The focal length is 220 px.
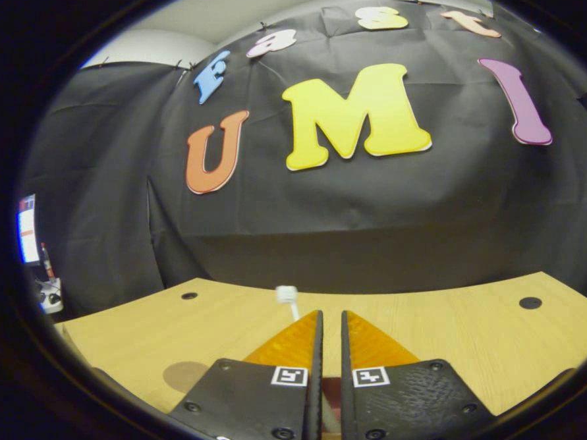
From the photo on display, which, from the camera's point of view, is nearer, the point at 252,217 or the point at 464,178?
the point at 464,178

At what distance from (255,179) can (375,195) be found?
0.322 meters

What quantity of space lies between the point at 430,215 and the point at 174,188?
85.0 cm

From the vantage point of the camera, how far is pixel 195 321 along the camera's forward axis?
391 mm

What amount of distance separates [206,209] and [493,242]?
30.97 inches

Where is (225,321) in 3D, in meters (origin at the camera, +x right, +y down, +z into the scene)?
(-0.158, 0.244, 0.395)

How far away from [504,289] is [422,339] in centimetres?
25.1

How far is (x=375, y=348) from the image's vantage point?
0.080 metres

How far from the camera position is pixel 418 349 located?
207 millimetres

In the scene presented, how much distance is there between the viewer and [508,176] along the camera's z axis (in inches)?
9.62

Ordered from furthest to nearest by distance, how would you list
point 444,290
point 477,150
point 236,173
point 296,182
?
point 236,173 → point 296,182 → point 444,290 → point 477,150

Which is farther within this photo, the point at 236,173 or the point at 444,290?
the point at 236,173

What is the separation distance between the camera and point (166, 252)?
789 millimetres

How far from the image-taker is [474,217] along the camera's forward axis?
301 millimetres

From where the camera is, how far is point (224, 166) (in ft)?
2.035

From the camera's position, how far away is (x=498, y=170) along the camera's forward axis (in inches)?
10.08

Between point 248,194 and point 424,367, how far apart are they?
0.564 m

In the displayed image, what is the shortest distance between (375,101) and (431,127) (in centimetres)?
15.1

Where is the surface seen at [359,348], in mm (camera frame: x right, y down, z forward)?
(29, 73, 83)

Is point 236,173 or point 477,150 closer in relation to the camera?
point 477,150

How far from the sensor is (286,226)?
50.5cm

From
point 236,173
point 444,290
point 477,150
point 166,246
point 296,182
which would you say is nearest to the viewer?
point 477,150

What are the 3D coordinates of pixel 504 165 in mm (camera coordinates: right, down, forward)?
(411, -131, 246)
